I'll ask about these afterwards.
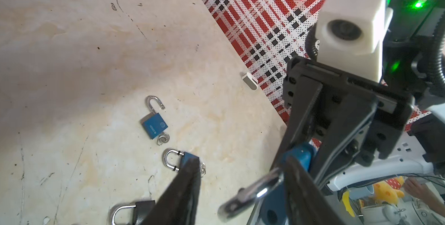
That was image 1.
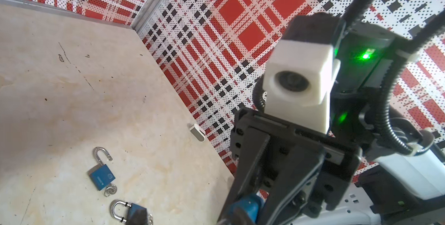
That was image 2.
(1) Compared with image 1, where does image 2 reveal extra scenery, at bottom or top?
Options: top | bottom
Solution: top
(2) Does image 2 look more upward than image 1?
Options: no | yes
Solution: yes
